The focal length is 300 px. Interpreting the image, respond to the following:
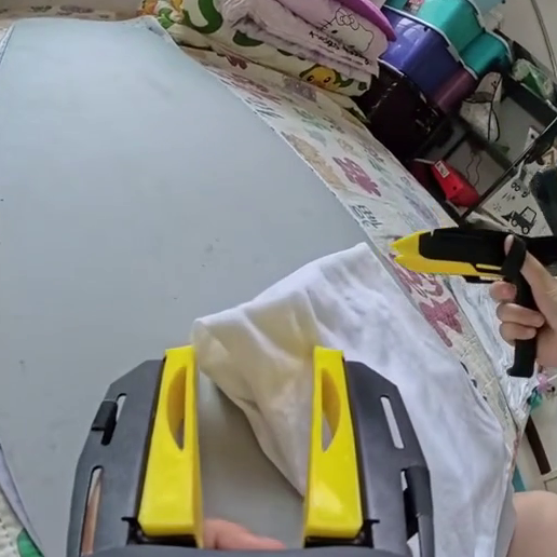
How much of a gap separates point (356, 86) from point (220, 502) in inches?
65.25

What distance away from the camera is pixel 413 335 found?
12.52 inches

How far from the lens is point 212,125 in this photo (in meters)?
0.462

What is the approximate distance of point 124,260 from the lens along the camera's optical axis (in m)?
0.212

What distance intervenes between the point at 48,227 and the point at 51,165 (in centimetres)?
9.1

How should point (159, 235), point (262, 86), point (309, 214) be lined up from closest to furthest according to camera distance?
point (159, 235), point (309, 214), point (262, 86)

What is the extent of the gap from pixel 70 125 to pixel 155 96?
20.6 centimetres

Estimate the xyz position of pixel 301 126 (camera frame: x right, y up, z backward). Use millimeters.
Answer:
(65, 401, -761)

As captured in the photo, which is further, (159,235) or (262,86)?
(262,86)

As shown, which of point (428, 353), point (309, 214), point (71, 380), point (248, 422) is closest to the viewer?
point (71, 380)

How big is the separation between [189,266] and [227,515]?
7.35 inches

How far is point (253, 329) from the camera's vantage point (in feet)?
0.561

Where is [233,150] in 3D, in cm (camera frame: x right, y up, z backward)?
(-6.3, 19.2, -43.4)

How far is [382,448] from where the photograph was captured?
72 mm

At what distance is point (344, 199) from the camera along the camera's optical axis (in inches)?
23.30

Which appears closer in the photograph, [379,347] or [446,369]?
[379,347]

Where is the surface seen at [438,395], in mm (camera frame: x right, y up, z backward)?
(174, -116, -281)

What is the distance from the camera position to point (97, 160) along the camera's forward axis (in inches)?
10.70

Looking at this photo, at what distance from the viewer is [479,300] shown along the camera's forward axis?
0.695 m

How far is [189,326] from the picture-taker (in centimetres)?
20.7

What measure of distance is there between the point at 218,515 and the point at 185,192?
29.1cm

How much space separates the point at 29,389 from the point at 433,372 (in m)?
0.359

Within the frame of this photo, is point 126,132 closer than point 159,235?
No
